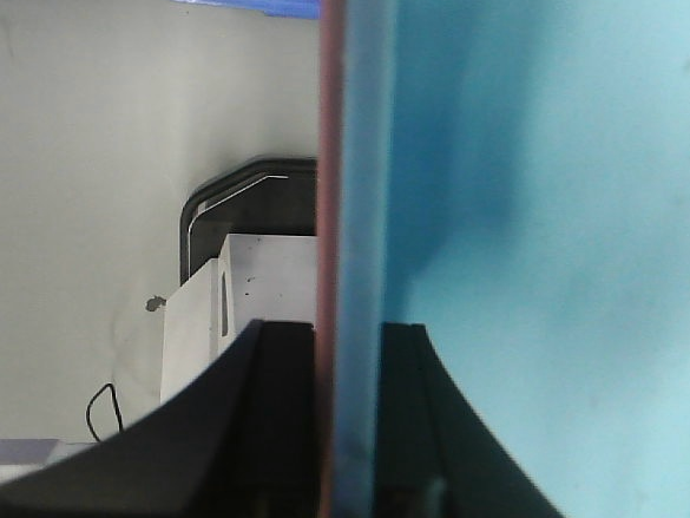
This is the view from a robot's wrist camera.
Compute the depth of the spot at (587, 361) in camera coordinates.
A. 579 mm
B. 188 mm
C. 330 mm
B
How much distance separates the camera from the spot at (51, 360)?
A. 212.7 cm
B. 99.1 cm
B
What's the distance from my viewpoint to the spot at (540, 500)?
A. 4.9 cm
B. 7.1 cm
B
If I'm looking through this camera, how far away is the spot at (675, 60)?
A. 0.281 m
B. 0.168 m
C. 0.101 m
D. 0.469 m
B
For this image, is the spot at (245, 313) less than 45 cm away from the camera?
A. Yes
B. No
B
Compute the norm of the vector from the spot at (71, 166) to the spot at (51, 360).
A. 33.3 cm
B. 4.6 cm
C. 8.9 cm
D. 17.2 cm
A
